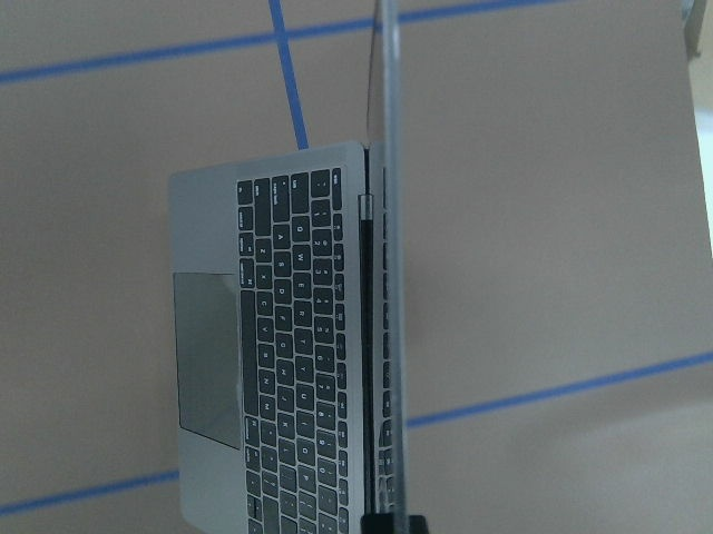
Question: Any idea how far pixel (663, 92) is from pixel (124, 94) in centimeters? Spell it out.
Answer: fifty-one centimetres

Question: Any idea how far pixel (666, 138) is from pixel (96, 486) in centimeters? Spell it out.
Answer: sixty-five centimetres

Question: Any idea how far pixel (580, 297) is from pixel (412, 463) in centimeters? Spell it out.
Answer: twenty-four centimetres

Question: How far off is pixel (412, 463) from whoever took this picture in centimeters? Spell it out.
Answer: fifty-two centimetres

